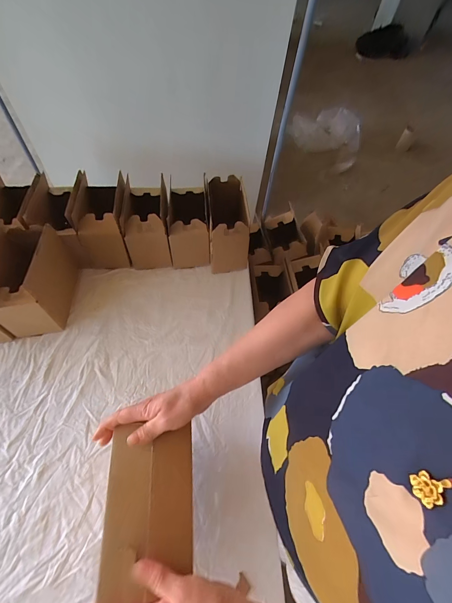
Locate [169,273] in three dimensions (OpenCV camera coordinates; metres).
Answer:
(-0.165, -0.081, 0.842)

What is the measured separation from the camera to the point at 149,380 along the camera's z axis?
656 mm

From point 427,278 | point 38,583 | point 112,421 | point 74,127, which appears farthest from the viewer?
point 74,127

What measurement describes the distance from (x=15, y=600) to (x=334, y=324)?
2.109 ft

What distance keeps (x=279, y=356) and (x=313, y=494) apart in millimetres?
162

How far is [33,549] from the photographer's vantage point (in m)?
0.485

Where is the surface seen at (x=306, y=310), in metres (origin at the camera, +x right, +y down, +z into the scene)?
(0.106, 0.011, 0.380)

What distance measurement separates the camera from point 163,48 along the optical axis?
519 mm

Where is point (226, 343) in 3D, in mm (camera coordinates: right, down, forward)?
(1, 106, 720)

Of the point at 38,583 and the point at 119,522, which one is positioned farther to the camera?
the point at 38,583

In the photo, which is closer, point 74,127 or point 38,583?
point 38,583

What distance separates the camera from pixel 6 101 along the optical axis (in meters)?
0.966

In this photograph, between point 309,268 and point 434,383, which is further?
point 309,268

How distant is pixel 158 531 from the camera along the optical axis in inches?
13.16

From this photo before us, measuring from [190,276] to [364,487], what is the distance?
27.56 inches

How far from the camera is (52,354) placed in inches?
26.94

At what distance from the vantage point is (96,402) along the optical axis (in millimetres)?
627

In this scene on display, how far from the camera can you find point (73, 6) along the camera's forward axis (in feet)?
1.920

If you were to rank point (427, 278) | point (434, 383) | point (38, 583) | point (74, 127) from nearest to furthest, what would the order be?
point (434, 383)
point (427, 278)
point (38, 583)
point (74, 127)

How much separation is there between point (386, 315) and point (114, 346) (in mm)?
624

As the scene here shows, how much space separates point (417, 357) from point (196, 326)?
600 millimetres

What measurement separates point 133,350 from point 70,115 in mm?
820

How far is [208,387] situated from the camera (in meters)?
0.389
